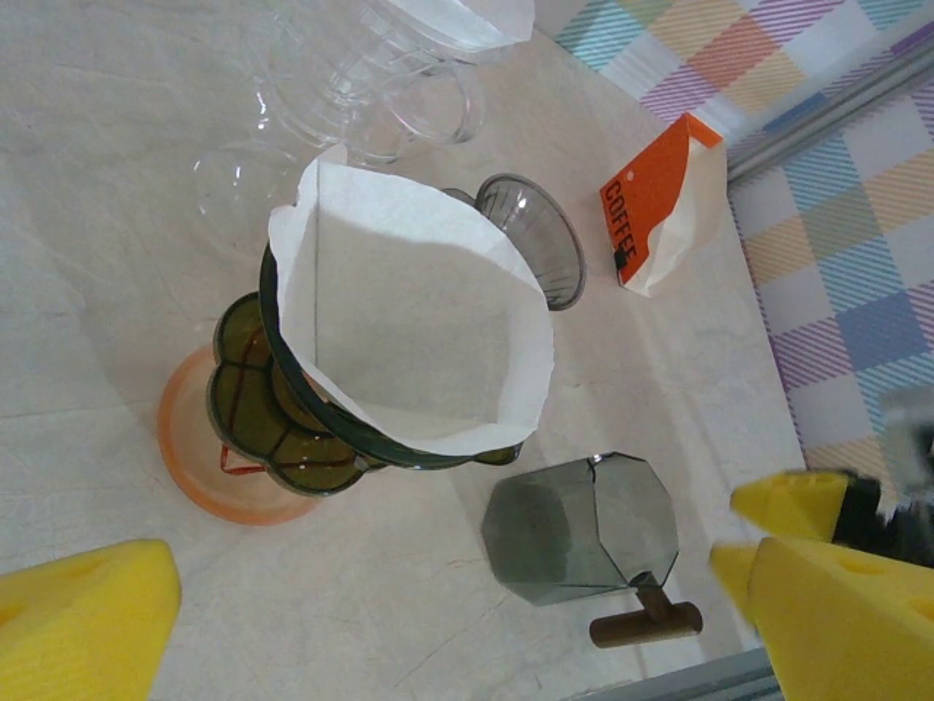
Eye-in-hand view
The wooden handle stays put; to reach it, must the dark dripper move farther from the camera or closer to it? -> Farther
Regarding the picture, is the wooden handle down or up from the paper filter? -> Down
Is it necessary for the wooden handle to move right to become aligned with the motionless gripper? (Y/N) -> N
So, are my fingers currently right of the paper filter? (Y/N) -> Y
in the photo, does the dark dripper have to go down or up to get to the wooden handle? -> Down
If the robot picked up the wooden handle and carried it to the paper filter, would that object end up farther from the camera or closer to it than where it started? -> Closer
